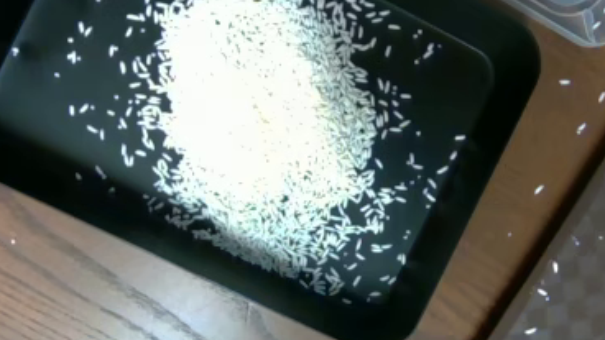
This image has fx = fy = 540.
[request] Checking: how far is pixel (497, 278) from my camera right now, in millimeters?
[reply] The camera is 306 millimeters from pixel (497, 278).
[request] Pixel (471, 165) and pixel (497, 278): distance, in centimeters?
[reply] It's about 7.0 centimeters.
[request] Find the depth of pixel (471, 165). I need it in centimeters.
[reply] 29.8 centimeters or so.
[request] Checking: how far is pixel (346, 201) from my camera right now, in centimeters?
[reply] Approximately 30.3 centimeters.
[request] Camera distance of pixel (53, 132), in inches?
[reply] The depth is 11.9 inches.
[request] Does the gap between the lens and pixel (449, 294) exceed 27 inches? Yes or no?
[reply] no
